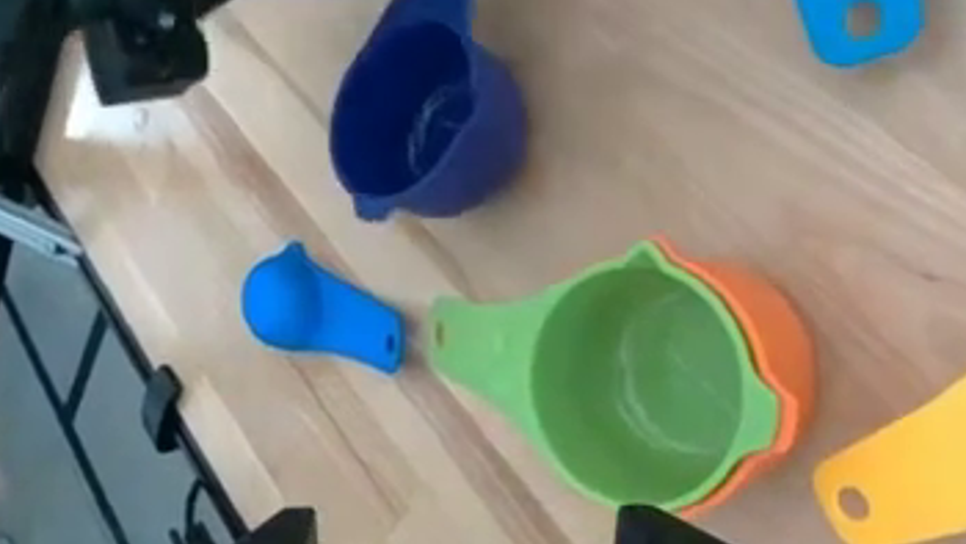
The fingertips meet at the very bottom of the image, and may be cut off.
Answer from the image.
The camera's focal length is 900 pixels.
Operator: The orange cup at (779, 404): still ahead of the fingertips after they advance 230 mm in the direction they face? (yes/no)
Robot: no
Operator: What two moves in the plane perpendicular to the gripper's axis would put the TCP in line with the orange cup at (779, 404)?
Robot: 10.0 cm to the right, 3.4 cm down
